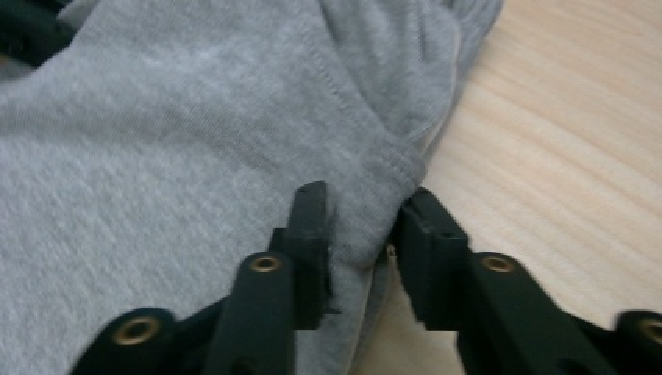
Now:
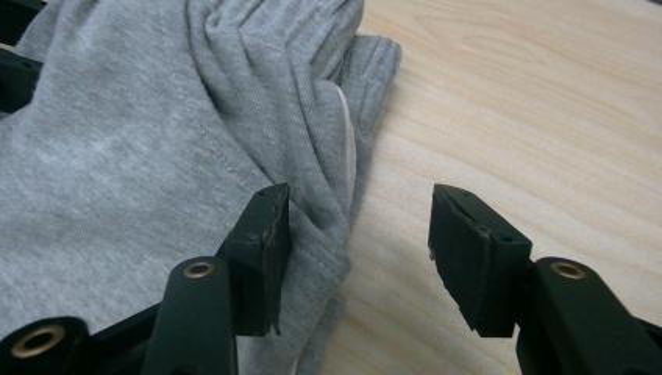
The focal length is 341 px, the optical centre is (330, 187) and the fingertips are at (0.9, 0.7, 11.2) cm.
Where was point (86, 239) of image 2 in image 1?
[188, 141]
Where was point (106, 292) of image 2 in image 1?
[202, 194]
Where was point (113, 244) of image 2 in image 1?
[212, 149]
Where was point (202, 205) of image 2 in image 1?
[305, 120]
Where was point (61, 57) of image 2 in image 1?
out of view
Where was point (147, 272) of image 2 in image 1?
[242, 181]
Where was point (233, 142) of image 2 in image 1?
[340, 64]
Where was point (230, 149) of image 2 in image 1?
[336, 70]
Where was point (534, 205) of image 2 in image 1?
[618, 169]
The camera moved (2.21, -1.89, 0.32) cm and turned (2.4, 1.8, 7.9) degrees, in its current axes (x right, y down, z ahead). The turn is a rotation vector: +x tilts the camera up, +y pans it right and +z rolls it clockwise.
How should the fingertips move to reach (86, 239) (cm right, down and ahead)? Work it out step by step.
Match in image 1: (188, 141)
Lens distortion: small
Without the rotation = (188, 141) rotated by (-2.4, -1.8, -7.9) degrees = (172, 176)
Shift in x = 172 - 86 = 86 px
Pixels from centre = 172 - 330 = -158 px
Depth = (focal length * move right - pixels from centre * move ahead) / shift = (341 * 2.21 - (-158) * 0.32) / 86 = (753.61 - (-50.56)) / 86 = 804.17 / 86 = 9.4 cm
Right of the camera = (x - centre x) * depth / focal length = (86 - 330) * 9.4 / 341 = -6.7 cm
Down from the camera = (y - centre y) * depth / focal length = (239 - 187) * 9.4 / 341 = 1.4 cm
Offset = (right, down, depth) - fingertips = (-6.7, 1.4, 9.4) - (0.9, 0.7, 11.2) = (-7.6, 0.7, -1.8) cm
Between the fingers? no
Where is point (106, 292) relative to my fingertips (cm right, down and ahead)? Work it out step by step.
Match in image 1: (202, 194)
Lens distortion: small
Without the rotation = (202, 194) rotated by (-2.4, -1.8, -7.9) degrees = (192, 227)
Shift in x = 192 - 106 = 86 px
Pixels from centre = 192 - 330 = -138 px
Depth = (focal length * move right - pixels from centre * move ahead) / shift = (341 * 2.21 - (-138) * 0.32) / 86 = (753.61 - (-44.16)) / 86 = 797.77 / 86 = 9.3 cm
Right of the camera = (x - centre x) * depth / focal length = (106 - 330) * 9.3 / 341 = -6.1 cm
Down from the camera = (y - centre y) * depth / focal length = (292 - 187) * 9.3 / 341 = 2.9 cm
Offset = (right, down, depth) - fingertips = (-6.1, 2.9, 9.3) - (0.9, 0.7, 11.2) = (-7.0, 2.2, -1.9) cm
Between the fingers? no
